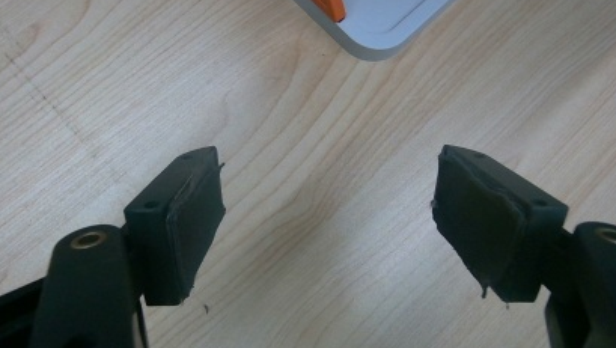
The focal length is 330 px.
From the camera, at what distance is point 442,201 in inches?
4.08

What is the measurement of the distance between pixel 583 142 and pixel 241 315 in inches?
8.36

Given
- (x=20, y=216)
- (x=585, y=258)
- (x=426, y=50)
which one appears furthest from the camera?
(x=426, y=50)

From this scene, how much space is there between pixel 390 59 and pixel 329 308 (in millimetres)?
140

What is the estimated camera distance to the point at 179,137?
0.557 ft

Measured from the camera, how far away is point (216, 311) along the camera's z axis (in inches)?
6.17

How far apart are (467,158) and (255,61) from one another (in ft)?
0.42

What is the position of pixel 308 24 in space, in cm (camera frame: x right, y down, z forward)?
(0.0, -8.5, 18.7)

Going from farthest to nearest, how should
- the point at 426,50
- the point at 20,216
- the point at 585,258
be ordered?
the point at 426,50 → the point at 20,216 → the point at 585,258

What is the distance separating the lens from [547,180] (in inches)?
7.16

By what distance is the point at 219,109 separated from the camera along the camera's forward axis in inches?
6.86

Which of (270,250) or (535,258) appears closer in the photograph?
(535,258)

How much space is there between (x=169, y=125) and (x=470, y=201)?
0.480 ft

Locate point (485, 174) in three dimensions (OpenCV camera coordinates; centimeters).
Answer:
(4.7, 0.0, 8.6)

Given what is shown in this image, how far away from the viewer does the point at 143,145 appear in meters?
0.17

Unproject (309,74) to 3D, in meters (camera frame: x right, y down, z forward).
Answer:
(0.001, -0.055, 0.182)

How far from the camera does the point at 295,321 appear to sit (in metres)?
0.16

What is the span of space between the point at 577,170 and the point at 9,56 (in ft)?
1.03

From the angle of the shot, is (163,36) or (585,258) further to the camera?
(163,36)

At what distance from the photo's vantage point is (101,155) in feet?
0.54

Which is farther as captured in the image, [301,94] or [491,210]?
[301,94]

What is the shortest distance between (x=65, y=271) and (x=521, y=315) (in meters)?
0.20

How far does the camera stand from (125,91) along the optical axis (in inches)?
6.78
